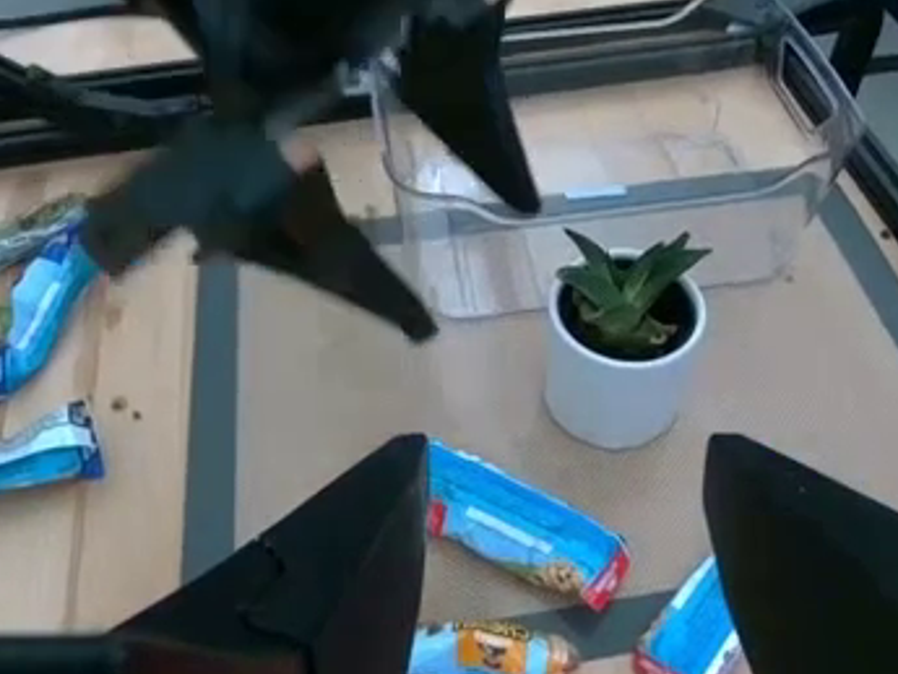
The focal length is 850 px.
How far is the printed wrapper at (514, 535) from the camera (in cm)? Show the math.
True size: about 3.8 cm
Opposite edges: (500, 564), (537, 489)
Size in the image = sqrt((537 - 500)^2 + (564 - 489)^2) = 84 px
Distance from the camera = focal length * true size / size in the image = 850 * 3.8 / 84 = 38.5 cm
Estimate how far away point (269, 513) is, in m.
0.42
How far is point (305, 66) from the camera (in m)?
0.24
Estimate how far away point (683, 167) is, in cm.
57.6
